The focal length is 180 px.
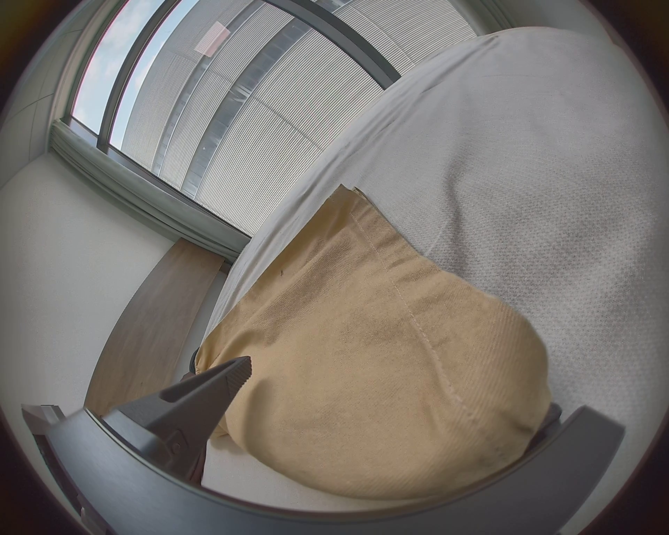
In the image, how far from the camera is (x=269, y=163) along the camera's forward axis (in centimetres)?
99.3

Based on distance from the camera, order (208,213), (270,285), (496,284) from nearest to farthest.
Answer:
(496,284), (270,285), (208,213)

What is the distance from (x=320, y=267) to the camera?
14.3cm

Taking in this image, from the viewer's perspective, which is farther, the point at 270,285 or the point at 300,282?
the point at 270,285

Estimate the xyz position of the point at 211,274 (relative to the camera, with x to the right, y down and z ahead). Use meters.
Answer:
(-0.862, 0.050, 1.126)

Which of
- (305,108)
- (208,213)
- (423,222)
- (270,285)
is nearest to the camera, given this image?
(423,222)

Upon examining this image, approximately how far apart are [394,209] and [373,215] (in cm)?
1.9

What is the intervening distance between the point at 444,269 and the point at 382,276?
0.035 metres

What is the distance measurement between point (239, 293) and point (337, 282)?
471 millimetres

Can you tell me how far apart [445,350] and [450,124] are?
0.217 m

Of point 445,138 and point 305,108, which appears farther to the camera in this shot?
point 305,108

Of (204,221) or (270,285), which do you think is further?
(204,221)

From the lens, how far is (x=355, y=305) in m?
0.104

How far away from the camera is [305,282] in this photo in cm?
14.0

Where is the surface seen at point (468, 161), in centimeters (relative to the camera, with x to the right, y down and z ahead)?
(10.0, -7.9, 10.3)

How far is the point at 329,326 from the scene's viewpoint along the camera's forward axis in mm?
106

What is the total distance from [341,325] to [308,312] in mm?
30

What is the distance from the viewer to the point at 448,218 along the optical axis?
0.323 feet

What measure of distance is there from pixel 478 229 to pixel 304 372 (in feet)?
0.418

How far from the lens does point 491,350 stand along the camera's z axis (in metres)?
0.048

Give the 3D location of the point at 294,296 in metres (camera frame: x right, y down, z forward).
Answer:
(-0.030, 0.022, 0.137)

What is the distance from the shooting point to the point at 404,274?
9.8 cm

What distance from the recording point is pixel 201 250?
1.175 meters
